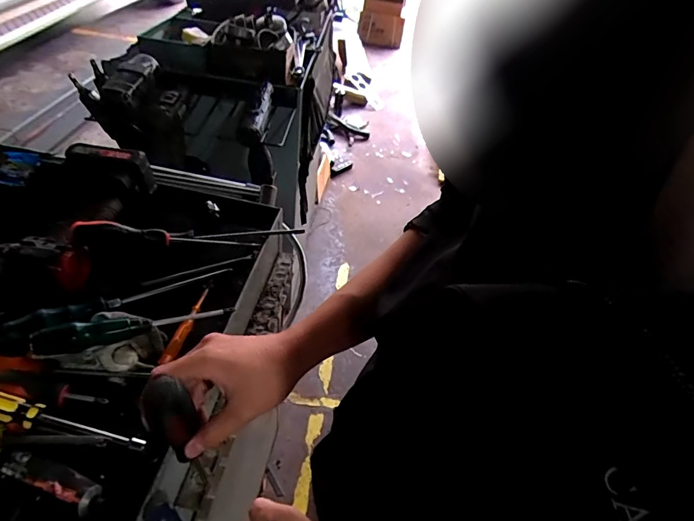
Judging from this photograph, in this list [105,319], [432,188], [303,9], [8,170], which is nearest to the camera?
[105,319]

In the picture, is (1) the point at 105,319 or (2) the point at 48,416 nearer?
(2) the point at 48,416

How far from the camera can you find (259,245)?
59.1 centimetres

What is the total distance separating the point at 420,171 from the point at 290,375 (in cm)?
253.8

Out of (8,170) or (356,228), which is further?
(356,228)

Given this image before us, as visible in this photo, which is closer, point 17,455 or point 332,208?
point 17,455

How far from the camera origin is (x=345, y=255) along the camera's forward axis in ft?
6.77

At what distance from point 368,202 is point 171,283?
199.5cm

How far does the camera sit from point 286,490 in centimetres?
127.7

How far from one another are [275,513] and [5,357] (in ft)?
1.01

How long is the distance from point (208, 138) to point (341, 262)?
3.637 feet

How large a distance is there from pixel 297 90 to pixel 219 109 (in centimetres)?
19.0

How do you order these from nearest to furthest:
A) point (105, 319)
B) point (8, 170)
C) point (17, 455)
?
point (17, 455)
point (105, 319)
point (8, 170)

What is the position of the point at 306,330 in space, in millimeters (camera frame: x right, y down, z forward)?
(-37, 65, 388)

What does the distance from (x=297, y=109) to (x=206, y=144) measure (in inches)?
9.90

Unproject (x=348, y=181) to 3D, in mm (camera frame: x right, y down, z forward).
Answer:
(12, -475, 2507)

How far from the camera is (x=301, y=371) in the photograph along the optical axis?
0.38m

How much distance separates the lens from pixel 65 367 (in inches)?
17.07

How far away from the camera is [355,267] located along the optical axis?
2.04 meters

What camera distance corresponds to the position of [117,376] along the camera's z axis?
0.43 m

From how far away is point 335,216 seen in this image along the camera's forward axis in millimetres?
2310

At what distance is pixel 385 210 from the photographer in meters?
2.42

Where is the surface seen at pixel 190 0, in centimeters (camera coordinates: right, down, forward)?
(-46.7, -77.8, 123.5)
